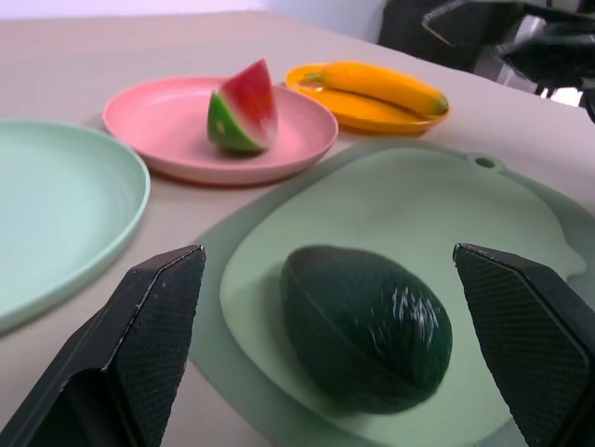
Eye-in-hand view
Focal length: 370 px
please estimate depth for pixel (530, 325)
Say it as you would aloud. Seven centimetres.
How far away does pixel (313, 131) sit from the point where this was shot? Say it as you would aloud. Thirty-three centimetres.
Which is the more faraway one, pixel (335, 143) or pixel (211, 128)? Pixel (335, 143).
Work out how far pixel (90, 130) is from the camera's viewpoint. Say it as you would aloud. Twenty-five centimetres.
